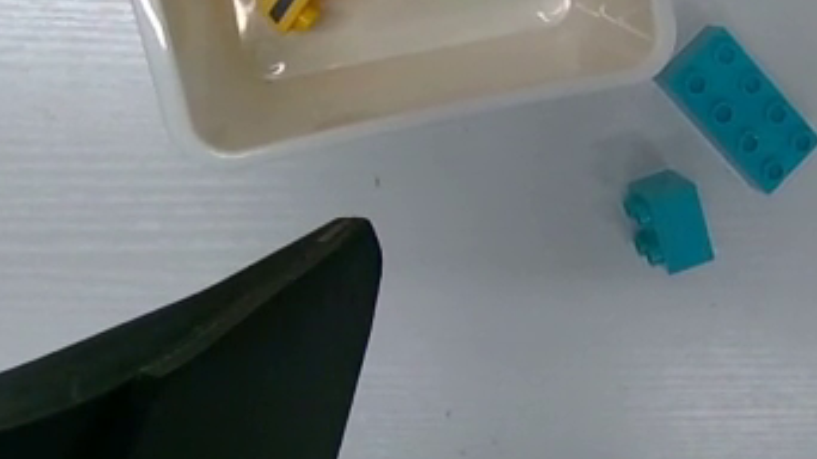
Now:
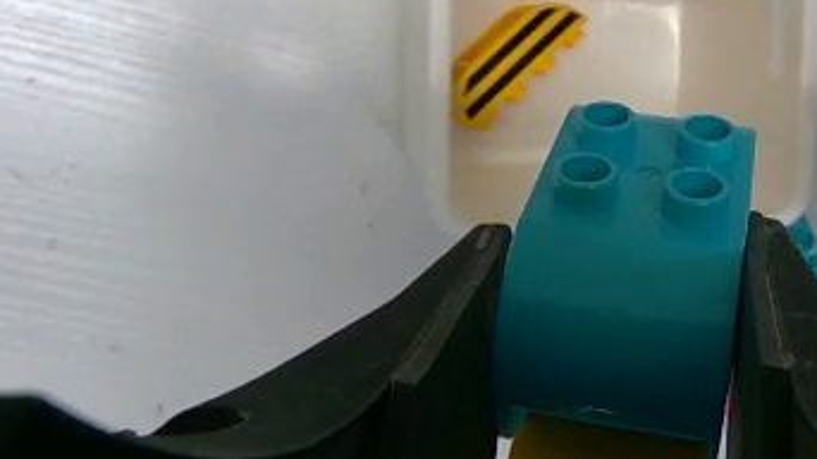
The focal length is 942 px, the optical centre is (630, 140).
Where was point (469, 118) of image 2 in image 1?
[275, 22]
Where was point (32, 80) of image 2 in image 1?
out of view
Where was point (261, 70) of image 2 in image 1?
[59, 10]
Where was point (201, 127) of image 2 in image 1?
[13, 86]
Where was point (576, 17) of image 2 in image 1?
out of view
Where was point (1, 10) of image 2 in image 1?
out of view
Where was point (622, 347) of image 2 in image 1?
moved
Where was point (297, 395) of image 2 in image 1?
on the gripper
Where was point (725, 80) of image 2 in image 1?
out of view
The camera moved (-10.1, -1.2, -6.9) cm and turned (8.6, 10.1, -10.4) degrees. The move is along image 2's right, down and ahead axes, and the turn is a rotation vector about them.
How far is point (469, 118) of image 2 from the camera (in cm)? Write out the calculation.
In image 1: (275, 22)
Lens distortion: small
Without the rotation = (275, 22) rotated by (-8.6, -10.1, 10.4) degrees = (94, 77)
Parallax in x = 94 − 469 = -375 px
Pixels from centre = 94 − 630 = -536 px
Depth = (focal length × move right − pixels from centre × move ahead) ÷ parallax = (942 × (-10.1) − (-536) × (-6.9)) ÷ (-375) = (-9514.2 − 3698.4) ÷ (-375) = -13212.6 ÷ (-375) = 35.2 cm
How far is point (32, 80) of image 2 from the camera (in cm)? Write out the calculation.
In image 1: out of view, so can't triangulate
Estimated depth ≈ 32.3 cm
